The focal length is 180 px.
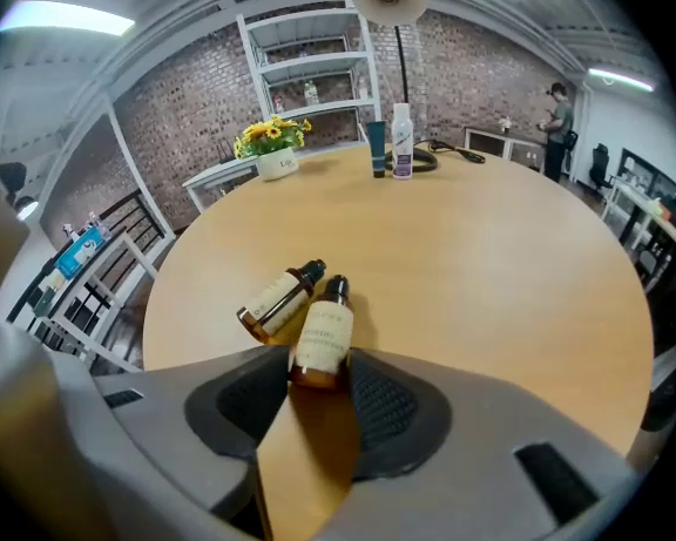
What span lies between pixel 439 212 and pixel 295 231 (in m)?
0.205

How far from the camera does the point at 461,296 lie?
0.135 meters

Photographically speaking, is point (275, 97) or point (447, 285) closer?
point (447, 285)

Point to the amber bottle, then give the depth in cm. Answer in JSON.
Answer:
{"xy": [323, 338], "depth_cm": 10.3}

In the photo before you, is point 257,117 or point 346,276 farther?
point 257,117

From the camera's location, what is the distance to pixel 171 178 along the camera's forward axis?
1.705m

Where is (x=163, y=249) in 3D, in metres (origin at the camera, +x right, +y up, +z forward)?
(-2.769, 0.298, 2.043)

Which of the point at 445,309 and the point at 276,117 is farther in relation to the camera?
the point at 276,117

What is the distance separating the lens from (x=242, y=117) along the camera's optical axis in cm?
146.0

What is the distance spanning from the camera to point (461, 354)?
0.104 m

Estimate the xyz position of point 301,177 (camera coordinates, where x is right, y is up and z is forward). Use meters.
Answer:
(-0.097, 0.250, 0.432)

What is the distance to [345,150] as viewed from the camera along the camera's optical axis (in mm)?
629

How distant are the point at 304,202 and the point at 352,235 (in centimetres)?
14.7

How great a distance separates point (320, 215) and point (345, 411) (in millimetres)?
242

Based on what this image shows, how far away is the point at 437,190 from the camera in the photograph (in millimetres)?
275

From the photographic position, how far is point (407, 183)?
30.8 cm

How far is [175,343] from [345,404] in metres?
0.170

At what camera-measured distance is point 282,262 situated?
19.5 centimetres
